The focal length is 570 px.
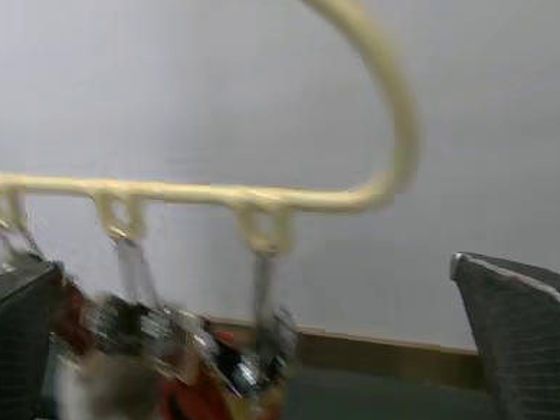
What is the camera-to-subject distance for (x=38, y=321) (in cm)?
8.8

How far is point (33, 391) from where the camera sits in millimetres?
87

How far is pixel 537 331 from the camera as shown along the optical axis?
0.084 meters

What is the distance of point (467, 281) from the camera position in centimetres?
10.7

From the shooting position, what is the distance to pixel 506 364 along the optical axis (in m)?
0.093
